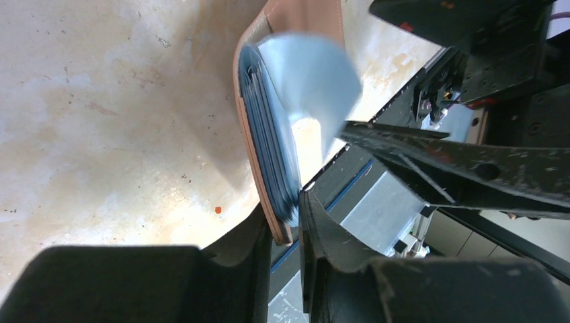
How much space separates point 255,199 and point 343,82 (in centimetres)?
11.8

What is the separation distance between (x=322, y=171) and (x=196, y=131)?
0.156m

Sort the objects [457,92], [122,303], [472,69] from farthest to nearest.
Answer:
1. [457,92]
2. [472,69]
3. [122,303]

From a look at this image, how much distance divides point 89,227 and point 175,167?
5.1 centimetres

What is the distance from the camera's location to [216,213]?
20.7cm

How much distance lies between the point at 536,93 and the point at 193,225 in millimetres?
216

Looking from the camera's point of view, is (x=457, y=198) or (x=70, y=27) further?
(x=457, y=198)

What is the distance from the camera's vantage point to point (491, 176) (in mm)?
122

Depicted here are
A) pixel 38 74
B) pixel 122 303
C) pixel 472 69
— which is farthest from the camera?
pixel 472 69

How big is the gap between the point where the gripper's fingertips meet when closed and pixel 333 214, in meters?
0.209

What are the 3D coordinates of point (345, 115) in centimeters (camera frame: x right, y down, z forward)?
(3.3, -2.8, 17.5)

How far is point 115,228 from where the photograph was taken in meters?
0.154

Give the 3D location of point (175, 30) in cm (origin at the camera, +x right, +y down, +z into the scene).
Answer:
(-5.1, -5.8, 12.8)

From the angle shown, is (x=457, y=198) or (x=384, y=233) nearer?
(x=457, y=198)

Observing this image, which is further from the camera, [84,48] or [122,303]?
[84,48]

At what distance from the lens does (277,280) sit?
32.4cm

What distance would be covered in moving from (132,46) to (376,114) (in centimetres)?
25.6

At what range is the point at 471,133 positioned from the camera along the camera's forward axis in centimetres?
18.3

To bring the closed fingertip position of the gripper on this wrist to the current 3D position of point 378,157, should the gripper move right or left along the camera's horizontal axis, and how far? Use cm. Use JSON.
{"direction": "right", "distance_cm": 5.4}

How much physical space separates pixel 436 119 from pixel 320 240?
42.8 cm

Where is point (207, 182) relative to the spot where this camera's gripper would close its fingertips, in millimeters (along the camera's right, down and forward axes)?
(-53, -6, 37)

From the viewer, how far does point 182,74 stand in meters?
0.140

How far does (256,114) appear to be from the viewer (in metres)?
0.111

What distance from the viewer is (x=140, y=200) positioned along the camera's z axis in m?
0.156

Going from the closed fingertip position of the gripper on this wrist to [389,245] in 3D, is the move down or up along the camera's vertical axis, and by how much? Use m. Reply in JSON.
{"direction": "down", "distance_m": 0.178}

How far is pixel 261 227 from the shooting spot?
0.101 meters

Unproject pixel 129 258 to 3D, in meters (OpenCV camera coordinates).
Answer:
(-0.018, 0.011, 0.033)
